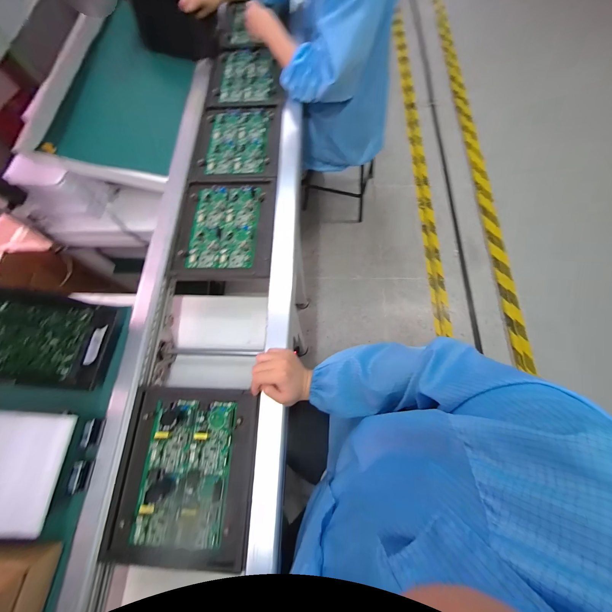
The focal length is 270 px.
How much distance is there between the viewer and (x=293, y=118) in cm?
71.1

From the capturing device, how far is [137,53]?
2.544 feet

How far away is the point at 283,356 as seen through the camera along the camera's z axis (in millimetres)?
465

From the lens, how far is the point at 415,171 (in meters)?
1.573

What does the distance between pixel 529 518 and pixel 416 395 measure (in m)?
0.232

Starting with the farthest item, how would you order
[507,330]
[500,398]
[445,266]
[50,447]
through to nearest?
[445,266], [507,330], [50,447], [500,398]

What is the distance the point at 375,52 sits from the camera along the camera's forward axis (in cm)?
75.3

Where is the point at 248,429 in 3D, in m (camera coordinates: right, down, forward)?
(-0.101, 0.219, 0.468)

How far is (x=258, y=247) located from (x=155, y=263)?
0.228 metres

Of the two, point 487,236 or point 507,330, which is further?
point 487,236

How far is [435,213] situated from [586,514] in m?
1.558

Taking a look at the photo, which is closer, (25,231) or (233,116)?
(233,116)

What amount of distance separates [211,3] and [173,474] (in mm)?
1221

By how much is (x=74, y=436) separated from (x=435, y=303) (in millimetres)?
1345

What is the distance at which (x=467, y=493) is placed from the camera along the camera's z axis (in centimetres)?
21.6

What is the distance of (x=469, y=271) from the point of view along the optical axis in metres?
1.337

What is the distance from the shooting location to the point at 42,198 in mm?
702

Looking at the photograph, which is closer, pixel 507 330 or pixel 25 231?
pixel 25 231

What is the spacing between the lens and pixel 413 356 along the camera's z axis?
0.426 meters

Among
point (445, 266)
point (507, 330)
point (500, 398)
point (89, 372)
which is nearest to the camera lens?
point (500, 398)

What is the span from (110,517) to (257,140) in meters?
0.853

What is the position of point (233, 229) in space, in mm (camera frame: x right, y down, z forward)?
(-167, -177, 613)

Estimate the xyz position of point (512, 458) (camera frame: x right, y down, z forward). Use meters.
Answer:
(0.165, 0.122, 0.211)
